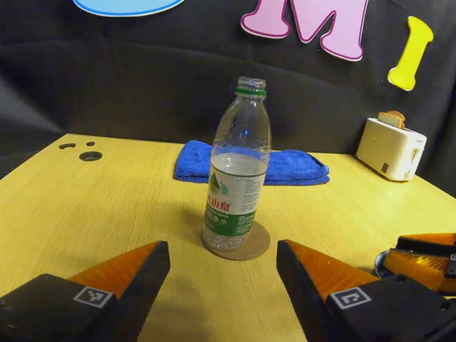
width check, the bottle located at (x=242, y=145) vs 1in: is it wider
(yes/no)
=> Yes
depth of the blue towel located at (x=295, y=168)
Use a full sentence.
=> Seen from the camera, the blue towel located at (x=295, y=168) lies at a depth of 48.0cm.
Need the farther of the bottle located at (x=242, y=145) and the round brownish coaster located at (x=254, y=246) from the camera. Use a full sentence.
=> Out of the bottle located at (x=242, y=145) and the round brownish coaster located at (x=254, y=246), the one further from the camera is the round brownish coaster.
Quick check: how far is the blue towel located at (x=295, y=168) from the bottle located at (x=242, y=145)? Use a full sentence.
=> Measured point to point, the blue towel located at (x=295, y=168) and the bottle located at (x=242, y=145) are 31.7cm apart.
